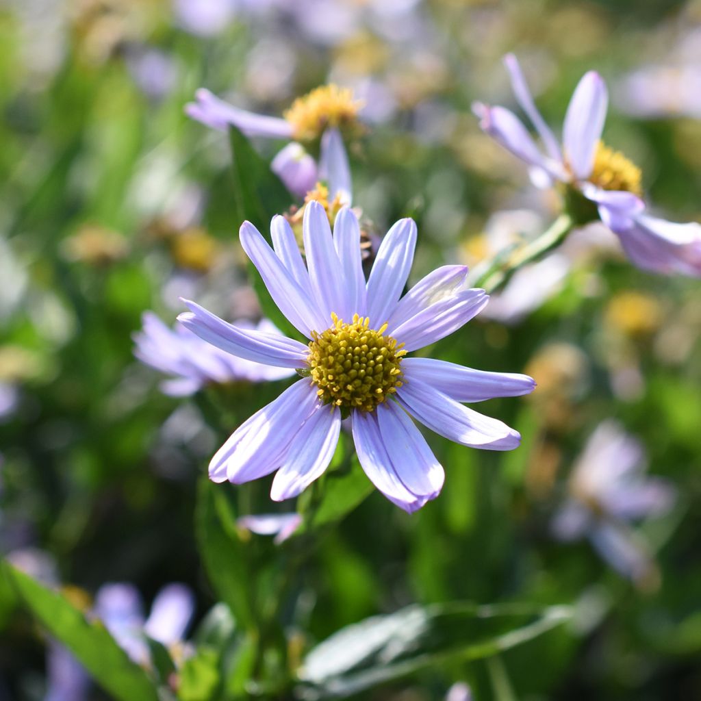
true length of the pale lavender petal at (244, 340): 1.4 cm
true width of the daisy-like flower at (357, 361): 3.5 cm
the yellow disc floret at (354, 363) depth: 14.2 cm
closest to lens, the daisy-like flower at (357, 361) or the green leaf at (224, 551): the daisy-like flower
